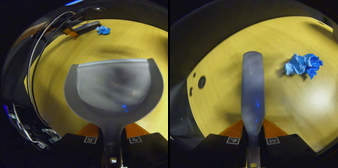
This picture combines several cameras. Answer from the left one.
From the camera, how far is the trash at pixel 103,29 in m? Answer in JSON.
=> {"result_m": 0.182}
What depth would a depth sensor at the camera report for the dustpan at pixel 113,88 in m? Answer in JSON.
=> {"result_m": 0.152}
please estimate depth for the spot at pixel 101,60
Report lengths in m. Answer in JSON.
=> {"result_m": 0.168}
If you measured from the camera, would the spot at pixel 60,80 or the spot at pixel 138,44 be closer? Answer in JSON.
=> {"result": "spot at pixel 138,44"}
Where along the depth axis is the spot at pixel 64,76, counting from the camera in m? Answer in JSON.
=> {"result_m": 0.213}
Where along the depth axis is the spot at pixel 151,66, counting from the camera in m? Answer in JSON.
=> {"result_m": 0.111}
